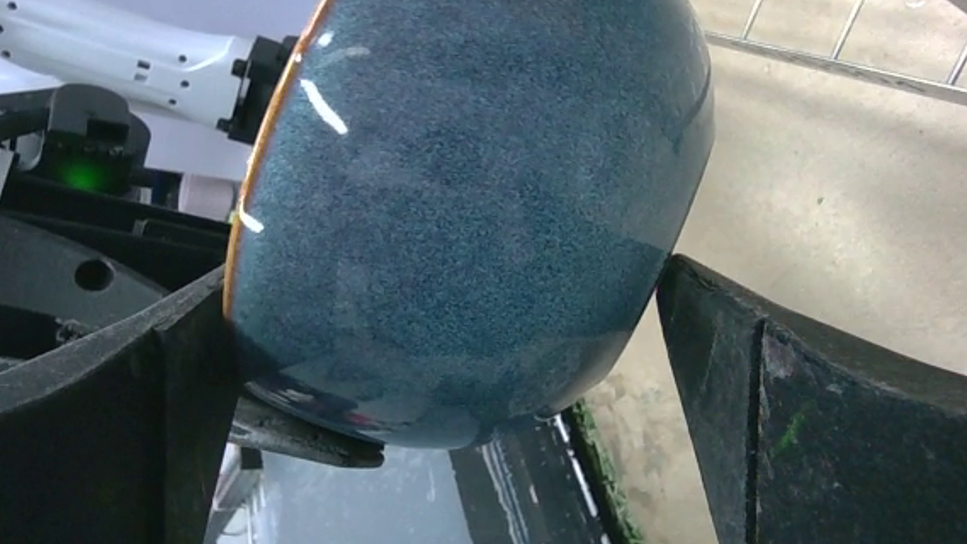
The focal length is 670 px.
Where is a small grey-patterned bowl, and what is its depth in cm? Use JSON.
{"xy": [481, 148], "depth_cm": 10.2}
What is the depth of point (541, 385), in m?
0.116
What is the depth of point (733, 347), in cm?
10.8
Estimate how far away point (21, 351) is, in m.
0.163
